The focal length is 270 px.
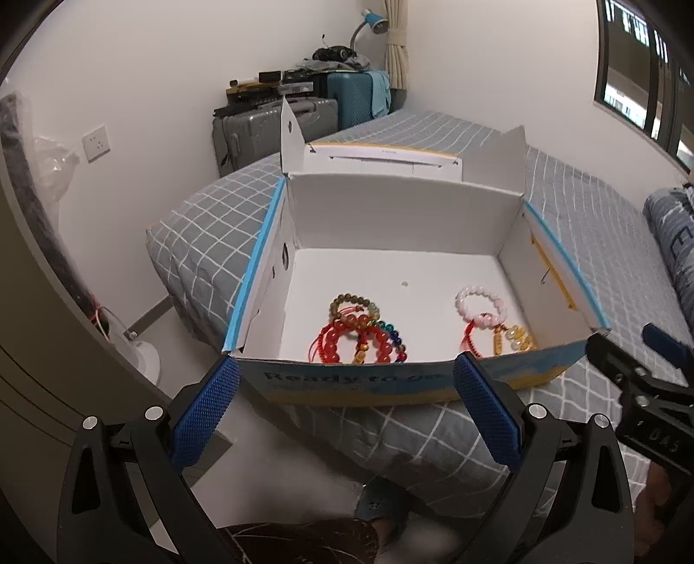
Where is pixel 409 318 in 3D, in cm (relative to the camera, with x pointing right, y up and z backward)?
(7.6, -3.9, -30.7)

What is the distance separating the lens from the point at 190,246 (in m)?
0.399

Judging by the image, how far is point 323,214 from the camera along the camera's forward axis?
338 mm

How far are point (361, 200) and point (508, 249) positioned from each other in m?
0.239

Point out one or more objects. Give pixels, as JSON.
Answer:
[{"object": "red bead bracelet", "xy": [381, 345]}]

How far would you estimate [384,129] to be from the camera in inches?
36.32

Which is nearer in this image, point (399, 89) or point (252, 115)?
point (252, 115)

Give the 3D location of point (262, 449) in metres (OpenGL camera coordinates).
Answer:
(-0.250, -0.502, -0.675)

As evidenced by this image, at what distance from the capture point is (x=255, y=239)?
39.5 cm

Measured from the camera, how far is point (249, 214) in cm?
44.3

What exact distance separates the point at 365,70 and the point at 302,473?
5.204 ft

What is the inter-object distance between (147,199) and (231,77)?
547mm

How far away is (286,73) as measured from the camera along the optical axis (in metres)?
0.825

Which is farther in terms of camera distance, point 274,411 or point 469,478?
point 274,411

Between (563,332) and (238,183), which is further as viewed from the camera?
(238,183)

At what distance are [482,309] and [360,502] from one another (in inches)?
22.51

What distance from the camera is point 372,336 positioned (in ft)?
0.940

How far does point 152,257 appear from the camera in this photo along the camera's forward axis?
0.444 m
